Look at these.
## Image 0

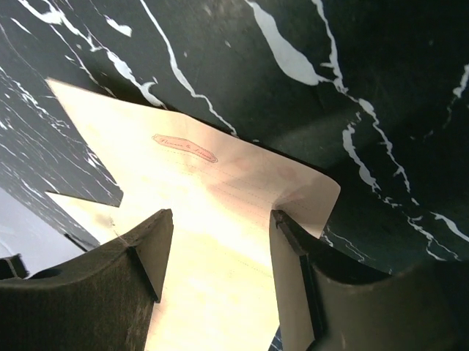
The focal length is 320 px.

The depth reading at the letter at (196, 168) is 154 mm.
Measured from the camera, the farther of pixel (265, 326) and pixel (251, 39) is pixel (265, 326).
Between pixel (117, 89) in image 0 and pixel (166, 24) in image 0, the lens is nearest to pixel (166, 24) in image 0.
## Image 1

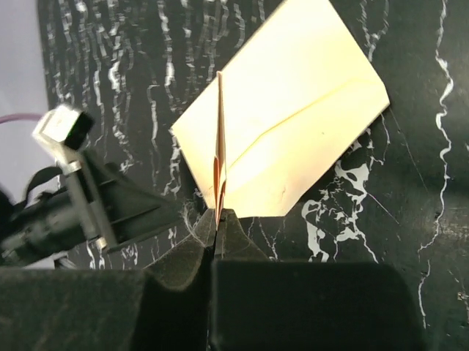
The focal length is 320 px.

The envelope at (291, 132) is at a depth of 276 mm.
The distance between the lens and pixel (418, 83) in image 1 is 217 mm.
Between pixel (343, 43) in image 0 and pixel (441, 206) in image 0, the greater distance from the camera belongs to pixel (441, 206) in image 0.
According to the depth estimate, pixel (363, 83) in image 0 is 81 mm from the camera.
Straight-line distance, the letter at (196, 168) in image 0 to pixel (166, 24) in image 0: 69 mm.
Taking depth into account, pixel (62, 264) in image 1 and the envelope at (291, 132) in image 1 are 657 mm apart.
